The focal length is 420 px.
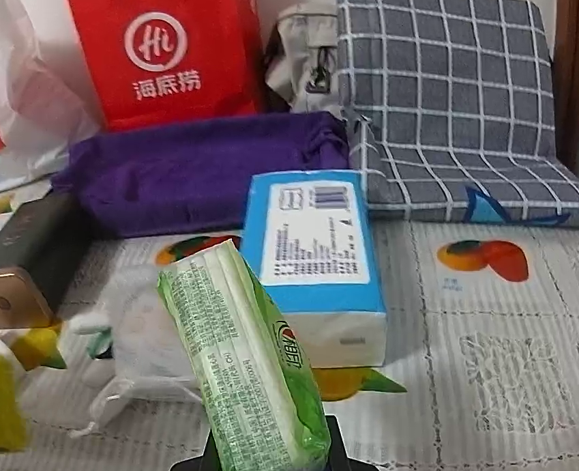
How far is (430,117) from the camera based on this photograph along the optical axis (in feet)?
1.493

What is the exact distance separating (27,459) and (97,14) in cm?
52.9

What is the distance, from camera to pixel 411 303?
298 mm

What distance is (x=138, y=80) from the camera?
0.533 m

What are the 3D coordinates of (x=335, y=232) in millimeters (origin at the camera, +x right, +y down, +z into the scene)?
(31, -2, 279)

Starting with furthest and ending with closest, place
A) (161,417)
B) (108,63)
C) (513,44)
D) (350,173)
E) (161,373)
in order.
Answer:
1. (108,63)
2. (513,44)
3. (350,173)
4. (161,417)
5. (161,373)

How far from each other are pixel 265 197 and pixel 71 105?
16.40 inches

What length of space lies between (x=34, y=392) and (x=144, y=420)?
0.341 ft

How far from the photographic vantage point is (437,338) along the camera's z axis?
27.1 centimetres

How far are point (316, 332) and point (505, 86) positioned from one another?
0.401m

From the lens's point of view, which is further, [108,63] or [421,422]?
[108,63]

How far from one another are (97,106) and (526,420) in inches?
26.97

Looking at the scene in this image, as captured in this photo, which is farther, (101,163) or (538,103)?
(101,163)

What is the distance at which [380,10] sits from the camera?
0.432 m

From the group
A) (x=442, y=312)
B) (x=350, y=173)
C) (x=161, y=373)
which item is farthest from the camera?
(x=350, y=173)

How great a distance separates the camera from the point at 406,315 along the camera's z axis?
290 mm

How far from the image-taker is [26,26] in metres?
0.457

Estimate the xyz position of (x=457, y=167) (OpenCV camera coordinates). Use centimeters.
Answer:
(18.0, -7.9, 42.8)

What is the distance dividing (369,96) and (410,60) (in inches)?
2.63

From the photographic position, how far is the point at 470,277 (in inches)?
12.37

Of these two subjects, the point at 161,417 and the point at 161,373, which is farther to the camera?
the point at 161,417

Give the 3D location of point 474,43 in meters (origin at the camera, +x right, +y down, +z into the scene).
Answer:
(0.220, -0.242, 0.436)

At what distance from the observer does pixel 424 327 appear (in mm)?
279
